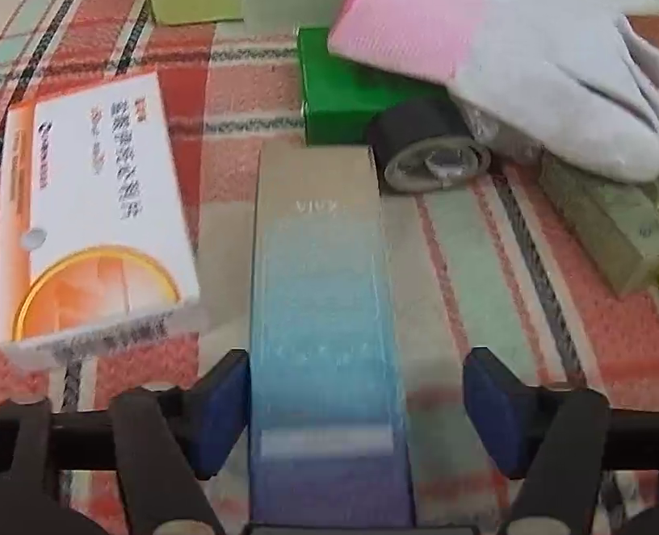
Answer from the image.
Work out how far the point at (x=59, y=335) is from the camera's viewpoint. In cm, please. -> Roughly 16.2 cm.
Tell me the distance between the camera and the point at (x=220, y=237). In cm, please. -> It's about 20.5 cm away.
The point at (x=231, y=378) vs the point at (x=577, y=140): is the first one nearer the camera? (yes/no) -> Yes
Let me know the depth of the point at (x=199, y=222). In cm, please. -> Looks like 20.8 cm.
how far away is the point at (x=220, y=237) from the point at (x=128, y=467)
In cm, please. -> My estimate is 13.3 cm.
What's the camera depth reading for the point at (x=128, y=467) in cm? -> Somewhere near 7.8 cm.
